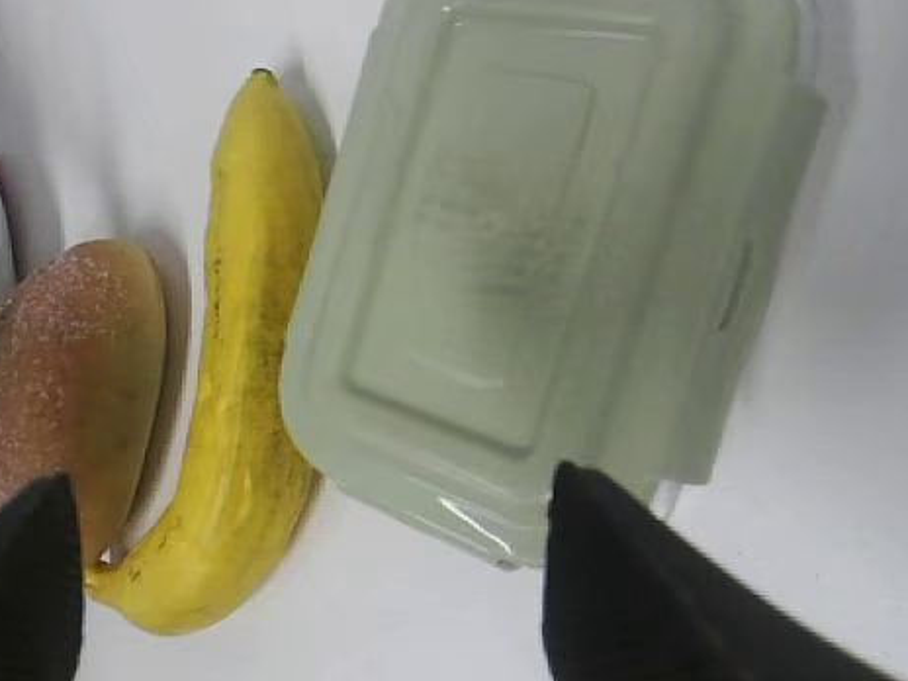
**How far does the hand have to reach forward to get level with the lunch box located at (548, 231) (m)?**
Approx. 0.104 m

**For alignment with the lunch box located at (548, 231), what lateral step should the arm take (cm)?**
Right 5.5 cm

